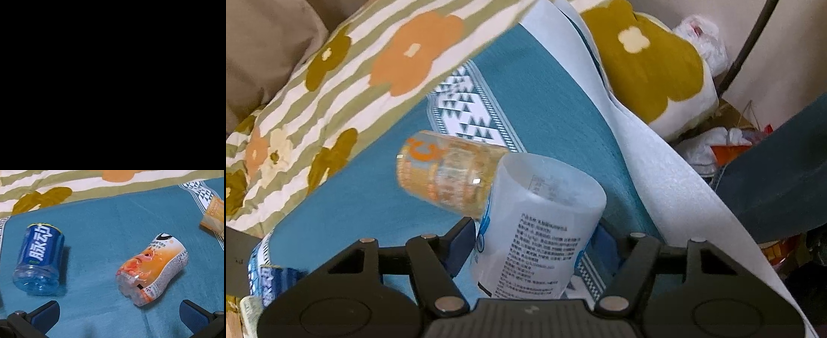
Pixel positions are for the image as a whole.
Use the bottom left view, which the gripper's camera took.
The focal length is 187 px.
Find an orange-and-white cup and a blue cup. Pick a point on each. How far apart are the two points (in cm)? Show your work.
Orange-and-white cup: at (150, 271), depth: about 20.7 cm
Blue cup: at (39, 258), depth: about 21.7 cm
Offset in the image plane: about 13.5 cm
Depth offset = 21.7 - 20.7 = 1.0 cm
Distance = sqrt(offset in the image plane^2 + depth offset^2) = sqrt(13.5^2 + 1.0^2) = 13.5 cm
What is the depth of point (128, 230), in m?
0.307
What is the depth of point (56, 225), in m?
0.314
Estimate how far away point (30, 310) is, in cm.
24.0
